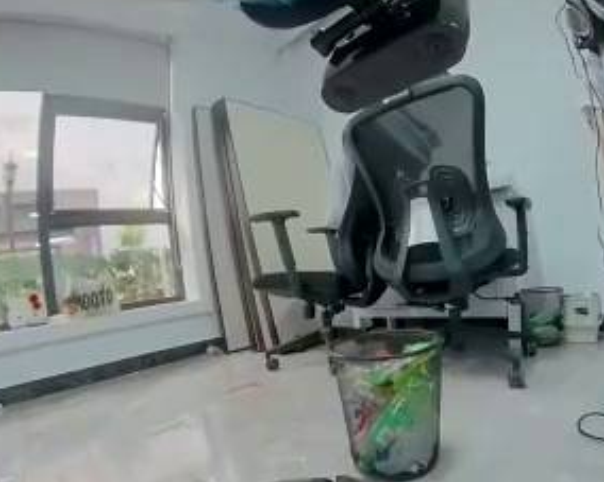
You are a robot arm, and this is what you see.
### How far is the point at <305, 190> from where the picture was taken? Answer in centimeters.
260.4

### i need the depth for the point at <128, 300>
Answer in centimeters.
219.2

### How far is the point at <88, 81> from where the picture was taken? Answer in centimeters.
223.6

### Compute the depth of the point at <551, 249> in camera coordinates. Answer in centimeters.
161.2

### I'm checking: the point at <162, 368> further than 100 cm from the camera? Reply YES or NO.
YES

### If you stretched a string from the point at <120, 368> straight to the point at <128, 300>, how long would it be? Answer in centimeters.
55.0

